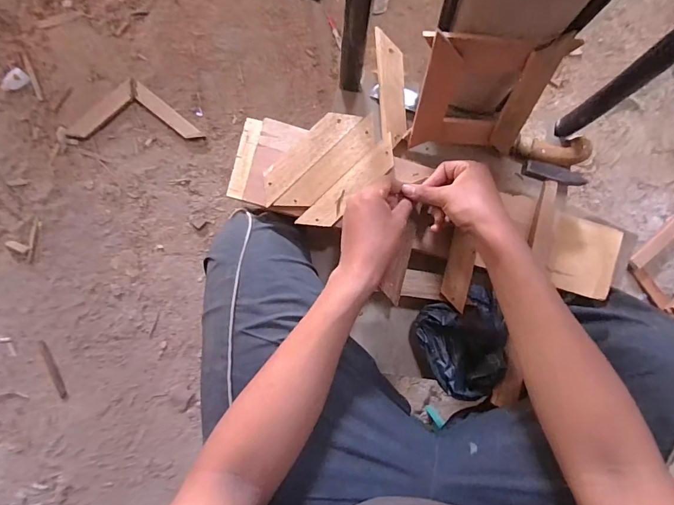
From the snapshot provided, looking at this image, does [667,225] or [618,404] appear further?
[667,225]

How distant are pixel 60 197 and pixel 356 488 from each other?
0.941 metres

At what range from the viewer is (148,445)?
94.9 cm

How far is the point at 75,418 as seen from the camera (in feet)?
3.118

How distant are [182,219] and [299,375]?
69.3 centimetres

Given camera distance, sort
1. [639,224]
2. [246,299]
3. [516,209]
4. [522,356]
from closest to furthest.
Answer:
[522,356] < [246,299] < [516,209] < [639,224]

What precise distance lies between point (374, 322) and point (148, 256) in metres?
0.664

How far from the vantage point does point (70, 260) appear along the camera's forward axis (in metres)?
0.958

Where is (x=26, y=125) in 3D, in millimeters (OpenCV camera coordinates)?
(-691, -282, 958)

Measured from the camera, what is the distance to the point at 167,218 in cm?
97.1

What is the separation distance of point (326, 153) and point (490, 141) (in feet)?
0.769

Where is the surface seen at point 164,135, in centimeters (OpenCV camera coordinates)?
(-40.0, -27.2, 97.4)

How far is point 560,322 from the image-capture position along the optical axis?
0.356 m

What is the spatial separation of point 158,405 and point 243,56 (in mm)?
865

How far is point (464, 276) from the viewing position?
50.8 cm

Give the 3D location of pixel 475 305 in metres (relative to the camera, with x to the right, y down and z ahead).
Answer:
(0.194, 0.075, 0.517)

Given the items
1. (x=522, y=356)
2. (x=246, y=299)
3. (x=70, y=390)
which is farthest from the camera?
(x=70, y=390)

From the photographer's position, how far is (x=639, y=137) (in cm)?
104.7

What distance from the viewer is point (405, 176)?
20.49 inches

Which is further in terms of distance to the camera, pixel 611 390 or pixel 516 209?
pixel 516 209

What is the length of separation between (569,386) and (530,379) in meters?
0.038

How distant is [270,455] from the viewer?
36.9 cm
